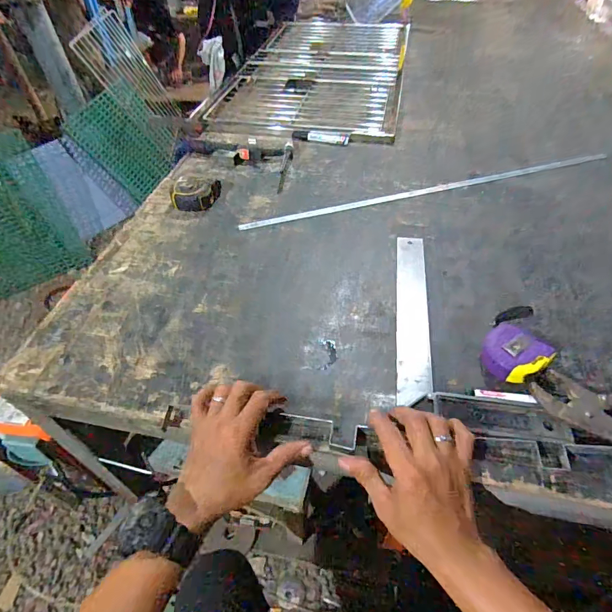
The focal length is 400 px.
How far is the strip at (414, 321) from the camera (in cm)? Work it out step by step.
Opposite edges: (412, 237), (412, 405)
Physical size ≈ 24.4 cm
Apparent size = 405 − 237 = 168 px
Distance = focal length × physical size / apparent size = 400 × 24.4 / 168 = 58.1 cm
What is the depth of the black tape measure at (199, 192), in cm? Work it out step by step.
Opposite edges: (170, 193), (221, 193)
Physical size ≈ 9.7 cm
Apparent size = 221 − 170 = 51 px
Distance = focal length × physical size / apparent size = 400 × 9.7 / 51 = 76.1 cm
